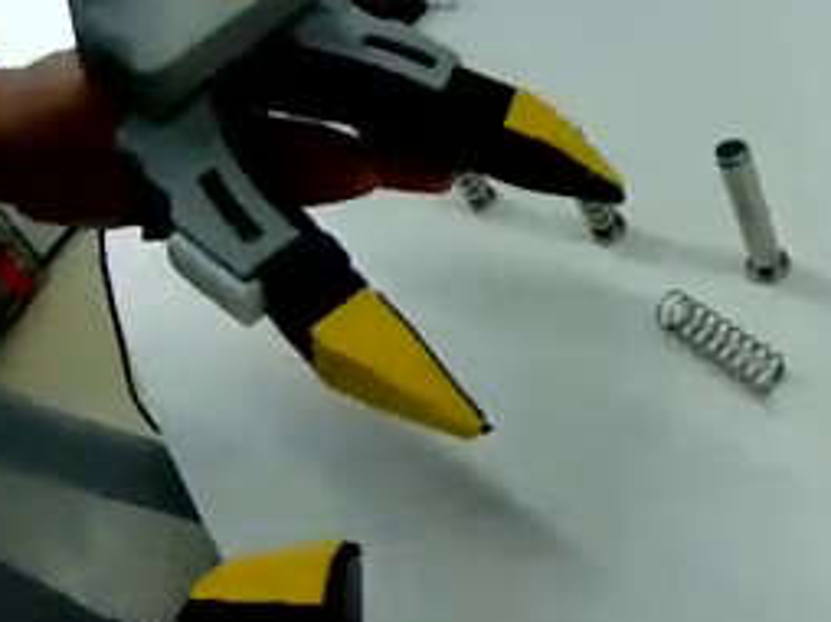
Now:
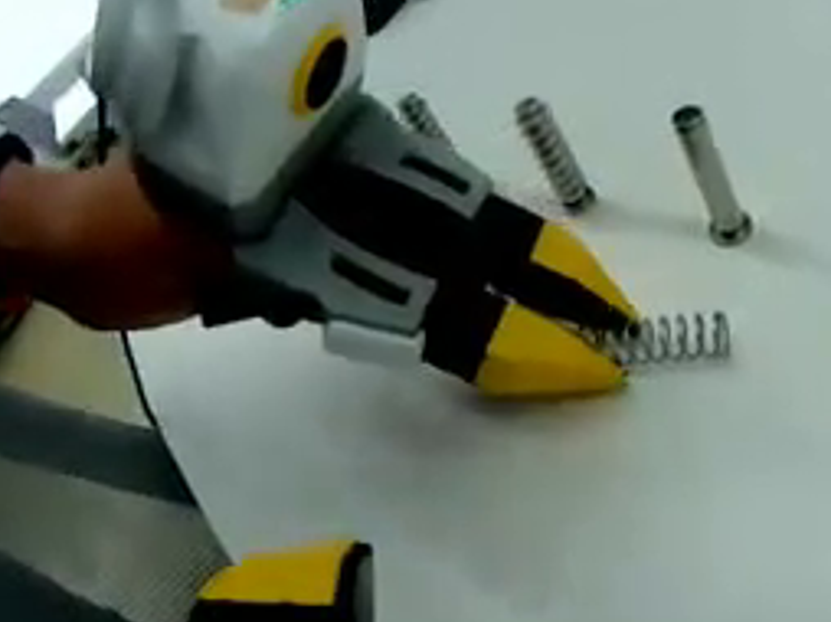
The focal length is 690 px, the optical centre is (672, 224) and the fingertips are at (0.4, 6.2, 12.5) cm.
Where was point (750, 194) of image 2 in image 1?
[787, 230]
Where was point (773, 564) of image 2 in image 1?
[803, 595]
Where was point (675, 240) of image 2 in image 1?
[713, 274]
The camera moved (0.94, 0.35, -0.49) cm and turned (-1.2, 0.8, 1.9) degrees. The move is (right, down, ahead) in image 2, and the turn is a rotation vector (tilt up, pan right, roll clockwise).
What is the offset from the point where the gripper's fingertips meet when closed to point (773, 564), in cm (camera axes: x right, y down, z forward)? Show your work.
In image 1: (803, 595)
Lens distortion: too large to triangulate
Depth by eye ≈ 17.2 cm
Right of the camera ≈ 2.8 cm
Down from the camera ≈ 9.4 cm
From the fingertips = (right, down, depth) - fingertips = (2.8, 9.4, 17.2) - (0.4, 6.2, 12.5) = (2.4, 3.2, 4.7) cm
Between the fingers? no
